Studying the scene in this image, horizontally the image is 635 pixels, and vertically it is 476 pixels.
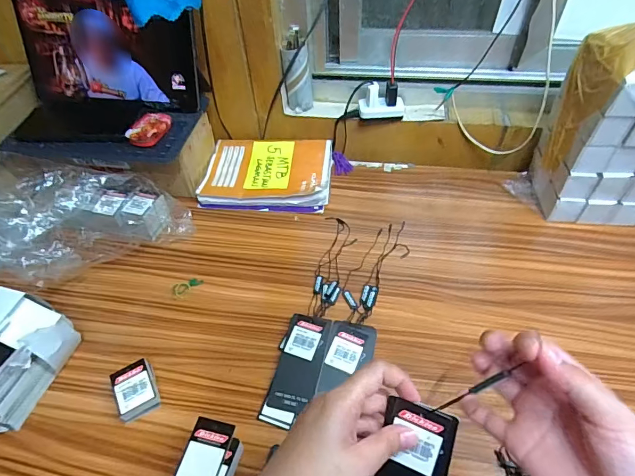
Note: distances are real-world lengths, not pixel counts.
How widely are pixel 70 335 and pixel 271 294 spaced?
23.2 cm

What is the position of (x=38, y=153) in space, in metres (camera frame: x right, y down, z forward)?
(-0.413, -0.125, 0.594)

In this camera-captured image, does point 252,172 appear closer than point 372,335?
No

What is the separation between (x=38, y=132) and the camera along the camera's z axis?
0.70 meters

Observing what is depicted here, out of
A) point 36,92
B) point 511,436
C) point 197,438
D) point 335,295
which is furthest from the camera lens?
point 36,92

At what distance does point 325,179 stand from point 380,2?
10.89 inches

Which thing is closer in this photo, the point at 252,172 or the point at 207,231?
the point at 207,231

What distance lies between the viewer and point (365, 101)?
644 mm

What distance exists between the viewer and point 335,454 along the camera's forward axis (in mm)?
246

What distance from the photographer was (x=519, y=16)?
581 millimetres

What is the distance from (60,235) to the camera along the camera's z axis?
551 millimetres

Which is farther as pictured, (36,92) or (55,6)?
(36,92)

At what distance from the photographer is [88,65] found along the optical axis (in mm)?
599

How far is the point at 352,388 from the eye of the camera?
0.876 ft

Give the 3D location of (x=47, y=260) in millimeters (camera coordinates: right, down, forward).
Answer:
(-313, 26, 463)

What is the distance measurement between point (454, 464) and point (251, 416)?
20.6 cm

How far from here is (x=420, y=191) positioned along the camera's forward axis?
0.64m

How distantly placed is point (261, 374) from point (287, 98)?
17.26 inches

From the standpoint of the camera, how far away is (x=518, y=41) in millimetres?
598

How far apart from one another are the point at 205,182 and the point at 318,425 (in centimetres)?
48.5

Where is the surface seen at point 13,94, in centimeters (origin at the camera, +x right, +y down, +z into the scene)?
(-47.6, -22.5, 62.8)

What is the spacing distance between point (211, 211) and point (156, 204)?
79 mm

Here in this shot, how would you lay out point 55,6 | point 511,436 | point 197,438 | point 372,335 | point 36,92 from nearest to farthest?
1. point 511,436
2. point 197,438
3. point 372,335
4. point 55,6
5. point 36,92
